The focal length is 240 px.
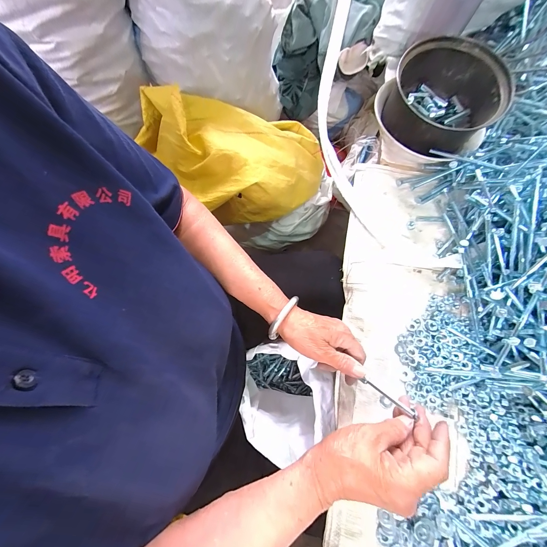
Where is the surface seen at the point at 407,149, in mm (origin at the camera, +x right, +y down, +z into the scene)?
(222, -205, 398)

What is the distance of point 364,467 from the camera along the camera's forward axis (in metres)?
0.224

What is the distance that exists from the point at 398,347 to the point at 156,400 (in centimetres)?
33.2

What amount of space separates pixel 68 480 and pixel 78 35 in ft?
1.805

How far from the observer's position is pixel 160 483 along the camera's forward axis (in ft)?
0.650

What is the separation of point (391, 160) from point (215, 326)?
0.441 meters

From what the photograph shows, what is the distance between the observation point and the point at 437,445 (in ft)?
0.744

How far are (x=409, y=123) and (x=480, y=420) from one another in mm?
446

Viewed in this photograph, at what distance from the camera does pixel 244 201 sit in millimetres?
492

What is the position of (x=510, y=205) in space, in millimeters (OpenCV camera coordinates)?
(360, -103, 364)

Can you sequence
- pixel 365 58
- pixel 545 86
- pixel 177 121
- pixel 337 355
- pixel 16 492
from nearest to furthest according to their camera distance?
pixel 16 492 < pixel 337 355 < pixel 177 121 < pixel 545 86 < pixel 365 58

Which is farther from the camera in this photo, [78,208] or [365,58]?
[365,58]

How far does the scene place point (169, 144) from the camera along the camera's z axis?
0.407 m

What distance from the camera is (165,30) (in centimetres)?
38.8

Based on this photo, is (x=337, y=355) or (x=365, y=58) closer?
(x=337, y=355)

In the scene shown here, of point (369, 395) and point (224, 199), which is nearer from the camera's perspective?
point (369, 395)

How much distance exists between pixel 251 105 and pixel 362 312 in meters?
0.470

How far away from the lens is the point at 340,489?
230 millimetres

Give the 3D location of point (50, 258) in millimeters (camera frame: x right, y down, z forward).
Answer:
(-151, -10, 162)

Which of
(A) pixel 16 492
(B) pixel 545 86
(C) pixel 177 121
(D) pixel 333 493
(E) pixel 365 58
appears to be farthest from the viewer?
(E) pixel 365 58

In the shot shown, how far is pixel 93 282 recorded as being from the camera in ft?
0.602

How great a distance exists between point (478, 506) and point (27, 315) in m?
0.506

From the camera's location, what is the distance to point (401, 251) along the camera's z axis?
0.401m
